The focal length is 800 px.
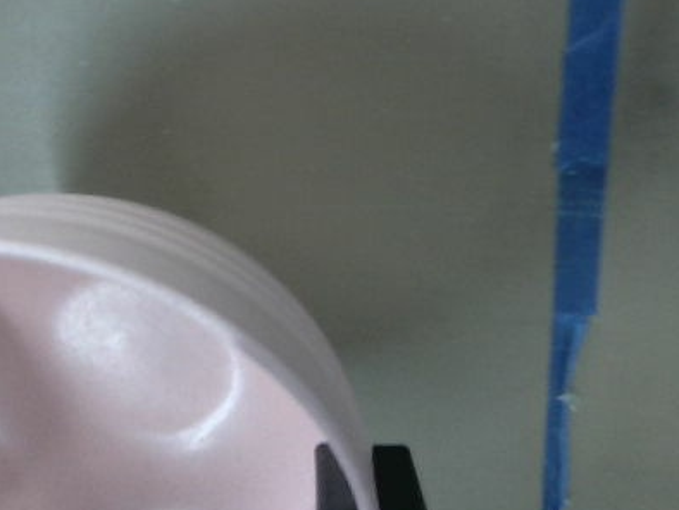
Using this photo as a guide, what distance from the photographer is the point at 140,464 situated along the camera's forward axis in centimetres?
19.3

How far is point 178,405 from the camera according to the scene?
0.19m

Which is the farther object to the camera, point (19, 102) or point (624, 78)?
point (19, 102)

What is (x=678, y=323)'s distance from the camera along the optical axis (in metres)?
0.19

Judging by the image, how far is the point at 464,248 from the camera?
0.19 m

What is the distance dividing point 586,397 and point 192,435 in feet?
0.32

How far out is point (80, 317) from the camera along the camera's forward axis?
0.594 feet

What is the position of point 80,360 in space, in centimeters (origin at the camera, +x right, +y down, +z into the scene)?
(-6.1, 2.5, 18.6)

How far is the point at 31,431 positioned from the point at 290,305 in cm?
8.5

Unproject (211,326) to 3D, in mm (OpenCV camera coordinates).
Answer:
(-18, 10, 115)

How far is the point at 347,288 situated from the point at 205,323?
0.284 feet

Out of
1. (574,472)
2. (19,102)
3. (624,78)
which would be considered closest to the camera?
(624,78)

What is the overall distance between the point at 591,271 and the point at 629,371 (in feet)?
0.10

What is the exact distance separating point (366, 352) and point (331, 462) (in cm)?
6.3

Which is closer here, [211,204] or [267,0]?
[267,0]

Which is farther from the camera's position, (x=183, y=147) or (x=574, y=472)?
(x=574, y=472)

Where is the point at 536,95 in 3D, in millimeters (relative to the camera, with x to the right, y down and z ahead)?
(41, -33, 165)

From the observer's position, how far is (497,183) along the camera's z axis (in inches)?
6.99

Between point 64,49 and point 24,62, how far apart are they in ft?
0.04

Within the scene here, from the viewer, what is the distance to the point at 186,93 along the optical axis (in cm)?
17.6

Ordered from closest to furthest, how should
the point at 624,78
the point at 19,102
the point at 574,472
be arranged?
the point at 624,78 → the point at 19,102 → the point at 574,472

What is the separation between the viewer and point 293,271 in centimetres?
19.8

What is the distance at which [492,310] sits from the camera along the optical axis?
0.643 feet
